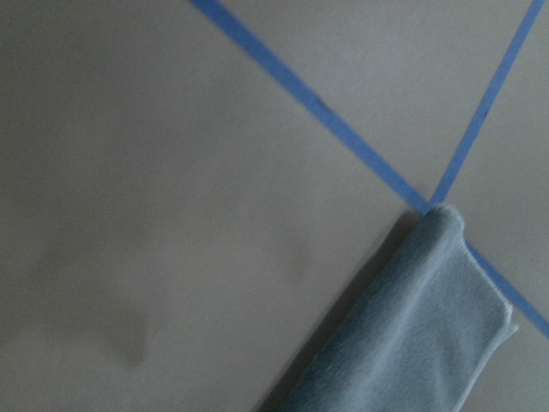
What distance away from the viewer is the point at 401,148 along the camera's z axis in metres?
0.245

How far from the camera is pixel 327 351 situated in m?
0.227

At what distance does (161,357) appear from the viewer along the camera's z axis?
0.187m

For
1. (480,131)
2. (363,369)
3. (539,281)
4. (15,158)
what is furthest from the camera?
(539,281)

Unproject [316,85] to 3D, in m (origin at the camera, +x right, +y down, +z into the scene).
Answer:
(0.023, -0.066, 0.216)

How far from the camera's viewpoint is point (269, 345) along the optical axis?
212 millimetres

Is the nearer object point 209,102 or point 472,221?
point 209,102

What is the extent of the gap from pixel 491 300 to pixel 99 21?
295 millimetres

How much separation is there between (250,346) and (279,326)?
1.9 cm

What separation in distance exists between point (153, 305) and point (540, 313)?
308 millimetres

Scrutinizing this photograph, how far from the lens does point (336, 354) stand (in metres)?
0.227

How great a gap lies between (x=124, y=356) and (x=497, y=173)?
26.9 centimetres

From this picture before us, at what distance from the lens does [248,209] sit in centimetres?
20.2

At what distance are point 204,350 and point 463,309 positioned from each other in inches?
7.09

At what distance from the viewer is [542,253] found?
1.044 ft

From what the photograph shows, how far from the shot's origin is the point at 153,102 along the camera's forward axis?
0.586 ft

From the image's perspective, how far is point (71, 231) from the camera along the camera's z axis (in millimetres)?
167

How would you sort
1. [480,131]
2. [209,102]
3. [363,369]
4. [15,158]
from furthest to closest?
[480,131], [363,369], [209,102], [15,158]

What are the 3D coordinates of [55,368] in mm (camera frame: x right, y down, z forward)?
(-93, 68, 168)

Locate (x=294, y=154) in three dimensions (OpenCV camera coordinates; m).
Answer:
(0.011, -0.028, 0.212)

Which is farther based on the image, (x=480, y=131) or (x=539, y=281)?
(x=539, y=281)

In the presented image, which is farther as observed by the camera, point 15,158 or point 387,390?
point 387,390

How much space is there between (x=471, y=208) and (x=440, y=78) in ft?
0.299
